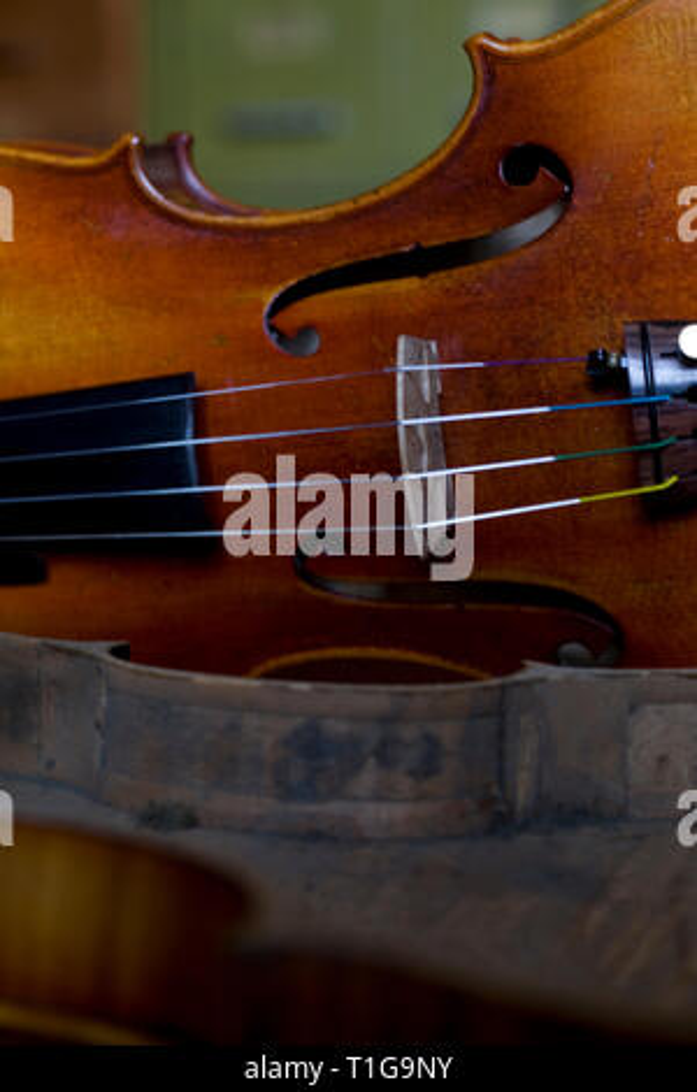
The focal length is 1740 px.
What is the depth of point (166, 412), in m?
0.34
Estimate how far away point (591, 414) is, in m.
0.32
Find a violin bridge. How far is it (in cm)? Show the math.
Position in the image: (424, 444)
Edge pixels: (414, 338), (428, 556)
Size in the image = √((428 − 414)² + (556 − 338)²) = 218 px
Real size ≈ 4.0 cm
Depth = focal length × real size / size in the image = 1740 × 4.0 / 218 = 31.9 cm
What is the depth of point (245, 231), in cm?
34.0
